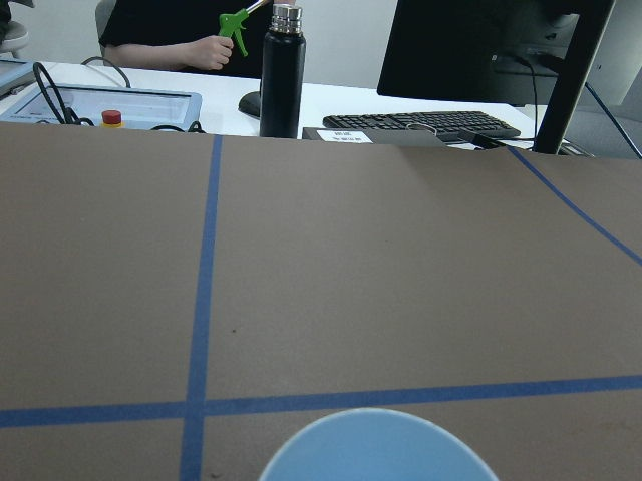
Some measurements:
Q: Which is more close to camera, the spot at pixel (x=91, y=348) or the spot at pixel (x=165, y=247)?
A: The spot at pixel (x=91, y=348)
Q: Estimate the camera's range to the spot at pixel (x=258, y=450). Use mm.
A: 229 millimetres
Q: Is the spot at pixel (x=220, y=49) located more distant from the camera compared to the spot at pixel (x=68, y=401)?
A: Yes
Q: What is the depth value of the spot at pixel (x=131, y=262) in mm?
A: 342 millimetres
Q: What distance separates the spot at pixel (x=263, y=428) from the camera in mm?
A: 239 millimetres
